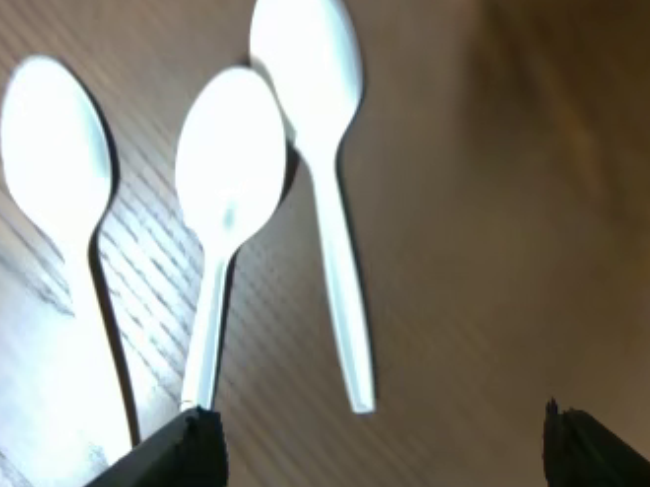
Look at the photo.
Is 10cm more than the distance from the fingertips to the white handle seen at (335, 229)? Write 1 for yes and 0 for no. 0
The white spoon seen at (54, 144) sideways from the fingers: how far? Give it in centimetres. Estimate: 11.3cm left.
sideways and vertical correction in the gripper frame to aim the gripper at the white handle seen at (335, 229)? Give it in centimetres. Move 1.5cm left and 3.6cm down.
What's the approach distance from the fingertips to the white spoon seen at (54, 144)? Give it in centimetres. About 14.1cm, forward only.
